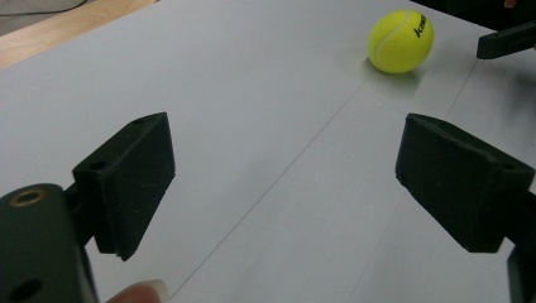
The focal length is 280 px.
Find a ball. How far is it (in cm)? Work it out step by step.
Location: (400, 41)
Edge pixels: (367, 41), (432, 41)
Span in pixels = 432 - 367 = 65 px
Real span: about 6.5 cm
Depth = focal length * real span / span in pixels = 280 * 6.5 / 65 = 28.0 cm
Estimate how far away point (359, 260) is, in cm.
19.7
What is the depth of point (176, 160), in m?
0.233
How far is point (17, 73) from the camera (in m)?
0.282
